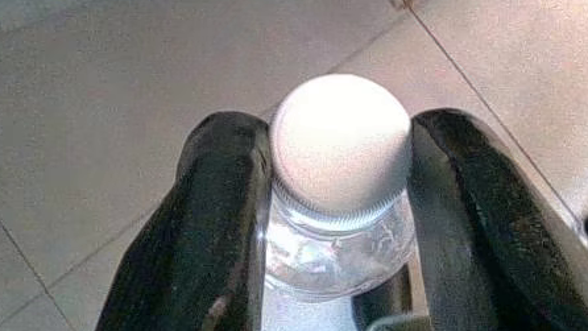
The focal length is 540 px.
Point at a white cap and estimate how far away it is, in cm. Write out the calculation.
Position in the image: (340, 129)
Endpoints: (340, 74), (340, 230)
Span in the image = 230 − 74 = 156 px
Actual span ≈ 2.8 cm
Depth = focal length × actual span ÷ span in the image = 540 × 2.8 ÷ 156 = 9.7 cm
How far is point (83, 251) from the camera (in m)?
0.676
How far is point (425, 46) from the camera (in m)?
0.672
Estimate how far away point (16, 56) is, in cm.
70.3
